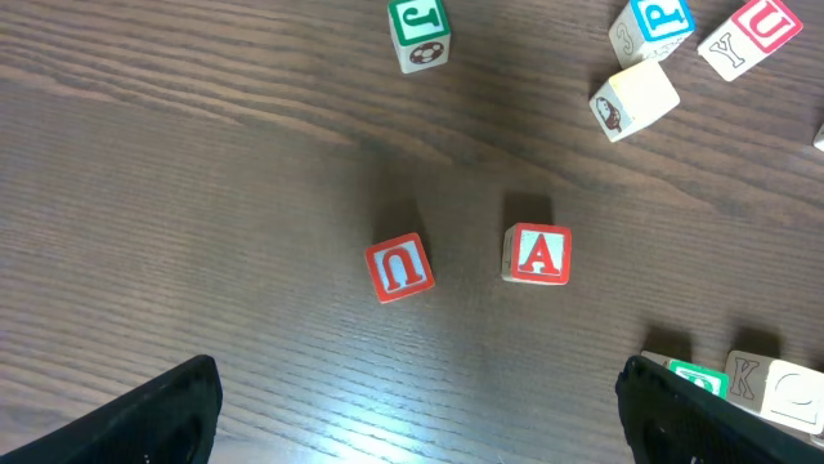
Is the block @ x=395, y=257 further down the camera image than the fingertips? no
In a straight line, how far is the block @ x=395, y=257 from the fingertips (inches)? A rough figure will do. approximately 5 inches
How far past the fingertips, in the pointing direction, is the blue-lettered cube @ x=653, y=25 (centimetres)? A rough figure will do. approximately 19 centimetres
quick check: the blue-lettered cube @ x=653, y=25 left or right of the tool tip right
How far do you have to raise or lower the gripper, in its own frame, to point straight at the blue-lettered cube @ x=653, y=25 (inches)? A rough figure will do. 3 inches up
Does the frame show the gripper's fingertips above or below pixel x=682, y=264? below
